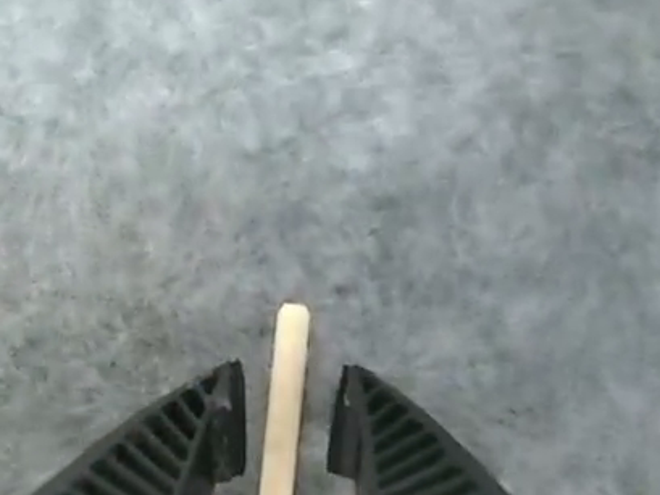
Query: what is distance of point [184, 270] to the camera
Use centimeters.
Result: 13.7 cm
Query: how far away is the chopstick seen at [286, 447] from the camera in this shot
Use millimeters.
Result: 130 mm
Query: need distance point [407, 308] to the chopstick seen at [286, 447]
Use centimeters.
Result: 3.3 cm
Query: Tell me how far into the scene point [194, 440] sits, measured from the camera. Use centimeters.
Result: 10.8 cm
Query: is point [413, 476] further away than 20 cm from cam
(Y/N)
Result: N
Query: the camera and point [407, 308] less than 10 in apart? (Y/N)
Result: Y
